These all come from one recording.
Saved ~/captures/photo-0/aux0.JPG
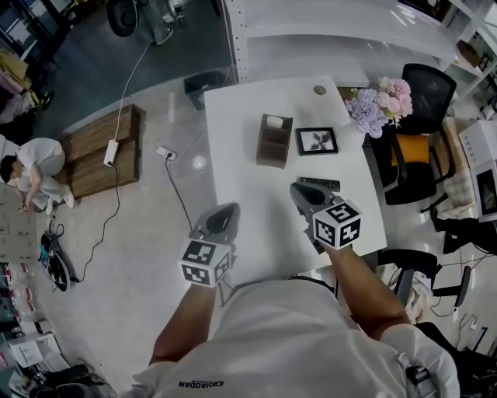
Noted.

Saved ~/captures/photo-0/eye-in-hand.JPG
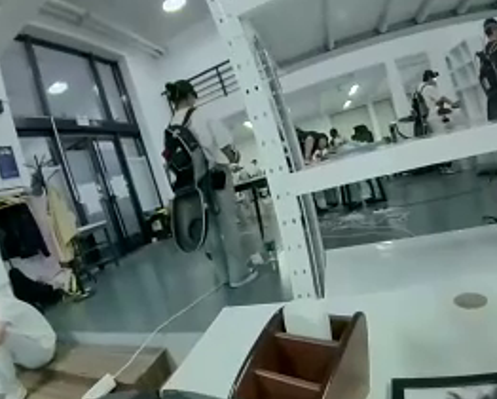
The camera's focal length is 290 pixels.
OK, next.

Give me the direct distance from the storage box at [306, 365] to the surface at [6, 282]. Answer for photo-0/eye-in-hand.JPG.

approximately 3.0m

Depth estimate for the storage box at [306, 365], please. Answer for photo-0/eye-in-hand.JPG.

approximately 0.3m

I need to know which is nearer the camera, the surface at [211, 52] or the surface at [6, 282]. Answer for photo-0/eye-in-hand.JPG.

the surface at [6, 282]

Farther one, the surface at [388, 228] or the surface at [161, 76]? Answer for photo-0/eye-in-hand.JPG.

the surface at [161, 76]

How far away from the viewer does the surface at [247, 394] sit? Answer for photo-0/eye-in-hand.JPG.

approximately 0.3m

